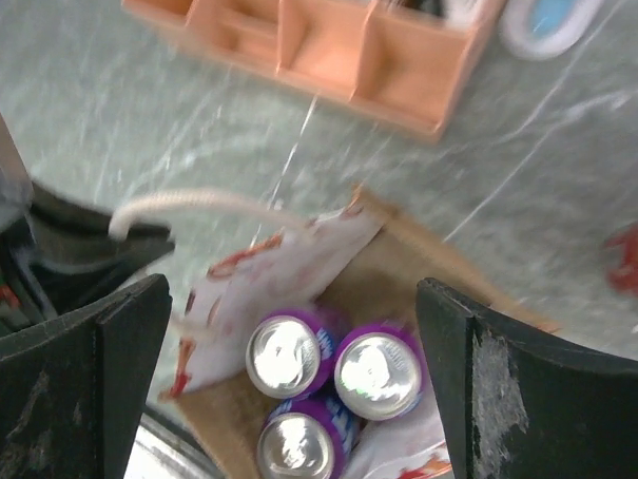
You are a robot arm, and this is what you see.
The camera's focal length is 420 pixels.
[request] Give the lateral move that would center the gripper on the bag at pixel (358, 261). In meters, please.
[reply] right by 0.050 m
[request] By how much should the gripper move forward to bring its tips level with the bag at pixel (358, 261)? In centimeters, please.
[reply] about 14.9 cm
